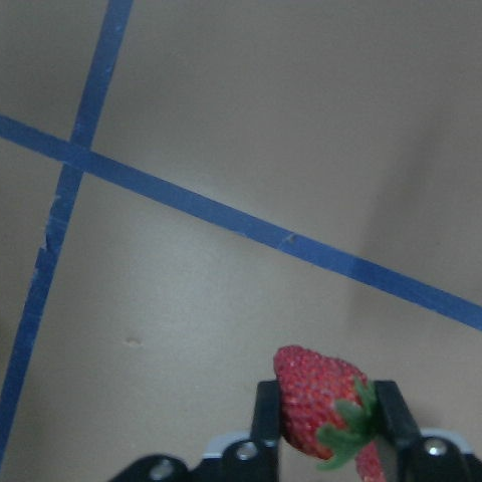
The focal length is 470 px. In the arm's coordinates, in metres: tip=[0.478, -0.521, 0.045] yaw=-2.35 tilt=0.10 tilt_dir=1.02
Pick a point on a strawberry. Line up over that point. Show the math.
Strawberry: at (328, 401)
Going straight down, the gripper lands at: (330, 358)
Gap right in the image ≈ 0.002 m
Gap up in the image ≈ 0.023 m (measured in the arm's xy plane; from this camera angle, the point appears below the landing spot)
Image right, in the arm's axes = (cos(yaw), sin(yaw)) = (cos(-2.35), sin(-2.35)) = (-0.703, -0.711)
Image up, in the arm's axes = (-sin(yaw), cos(yaw)) = (0.711, -0.703)
Move = gap right · image right + gap up · image up = 0.002 · (-0.703, -0.711) + 0.023 · (0.711, -0.703) = (0.015, -0.018) m
Goal = tip + move = (0.478, -0.521) + (0.015, -0.018) = (0.493, -0.539) m
Distance to move = √(0.015² + (-0.018)²) = 0.023 m
Lined up to begin with (within 0.02 m)? 0.023 ≥ 0.02, so no
